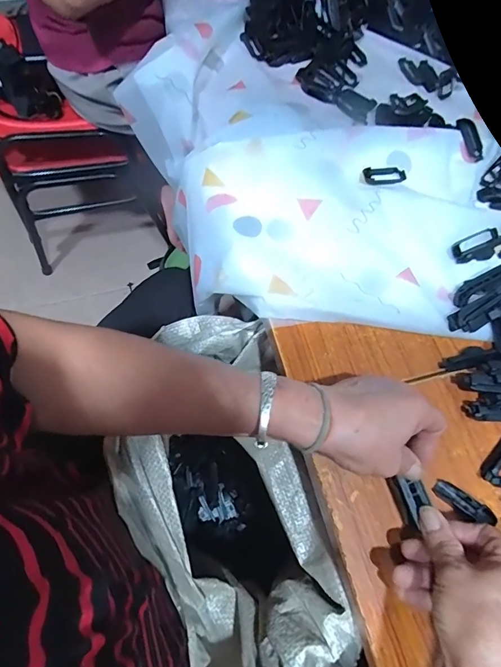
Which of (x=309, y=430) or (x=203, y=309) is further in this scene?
(x=203, y=309)

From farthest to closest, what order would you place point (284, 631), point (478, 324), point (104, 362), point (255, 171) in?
point (255, 171) → point (478, 324) → point (284, 631) → point (104, 362)

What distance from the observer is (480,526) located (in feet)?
1.022

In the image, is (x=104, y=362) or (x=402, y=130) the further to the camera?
(x=402, y=130)

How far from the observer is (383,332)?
1.356 feet

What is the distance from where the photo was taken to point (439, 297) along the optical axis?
0.424 metres

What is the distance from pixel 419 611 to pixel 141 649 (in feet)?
0.715

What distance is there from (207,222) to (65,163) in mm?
555

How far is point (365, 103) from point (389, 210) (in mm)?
188

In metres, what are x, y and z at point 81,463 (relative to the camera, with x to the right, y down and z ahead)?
(-0.181, 0.139, 0.429)

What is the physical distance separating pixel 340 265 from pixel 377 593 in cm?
29.7

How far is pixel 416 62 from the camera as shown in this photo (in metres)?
0.564

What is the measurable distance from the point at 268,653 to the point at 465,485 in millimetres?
226

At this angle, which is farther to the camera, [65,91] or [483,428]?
[65,91]

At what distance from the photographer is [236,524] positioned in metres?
0.621

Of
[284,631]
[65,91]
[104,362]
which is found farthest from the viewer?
[65,91]

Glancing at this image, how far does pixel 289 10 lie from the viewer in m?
0.552

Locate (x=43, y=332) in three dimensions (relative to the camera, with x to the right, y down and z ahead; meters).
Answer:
(-0.133, -0.001, 0.257)

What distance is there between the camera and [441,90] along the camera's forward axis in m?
0.550

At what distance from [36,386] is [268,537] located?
48.3cm

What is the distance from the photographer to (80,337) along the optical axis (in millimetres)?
265

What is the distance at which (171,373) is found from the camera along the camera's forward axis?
0.265 metres

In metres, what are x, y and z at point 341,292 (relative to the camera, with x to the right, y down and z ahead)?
(0.092, -0.042, 0.408)
